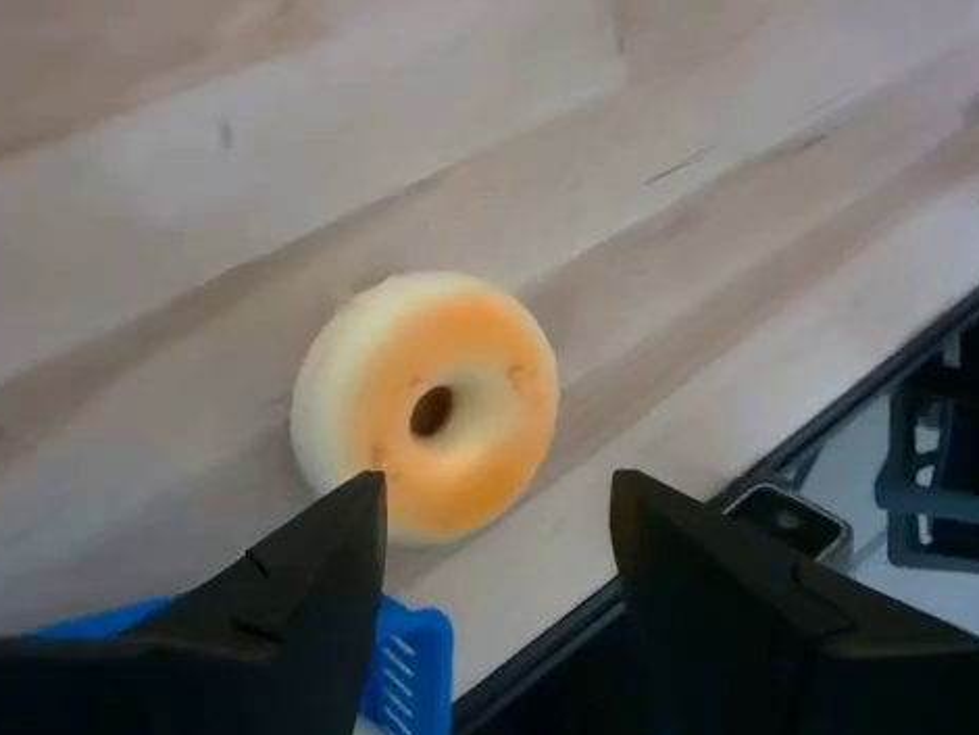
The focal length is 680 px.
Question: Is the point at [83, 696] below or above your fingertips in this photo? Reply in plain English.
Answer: In the photo, the point at [83, 696] is below the fingertips.

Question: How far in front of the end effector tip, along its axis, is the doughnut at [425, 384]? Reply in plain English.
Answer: Approximately 7.5 cm.

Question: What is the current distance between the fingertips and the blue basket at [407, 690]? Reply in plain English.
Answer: approx 9.3 cm

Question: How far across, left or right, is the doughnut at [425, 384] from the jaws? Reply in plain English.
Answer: Probably 1.5 cm to the left.

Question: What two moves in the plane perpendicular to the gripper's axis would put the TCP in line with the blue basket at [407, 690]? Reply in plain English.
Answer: The gripper should go 2.0 cm to the left and 8.2 cm down.

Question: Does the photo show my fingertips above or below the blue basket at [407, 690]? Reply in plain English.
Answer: The fingertips appear above the blue basket at [407, 690] in the photo.

